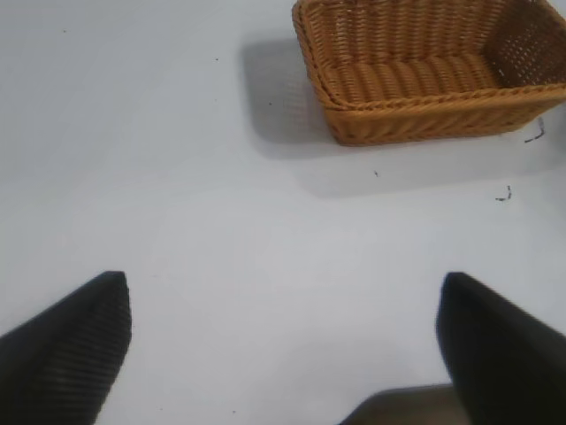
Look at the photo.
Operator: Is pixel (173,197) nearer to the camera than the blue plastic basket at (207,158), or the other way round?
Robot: No blue plastic basket in view.
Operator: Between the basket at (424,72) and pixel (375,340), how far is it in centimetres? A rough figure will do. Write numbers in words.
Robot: Thirty-one centimetres.
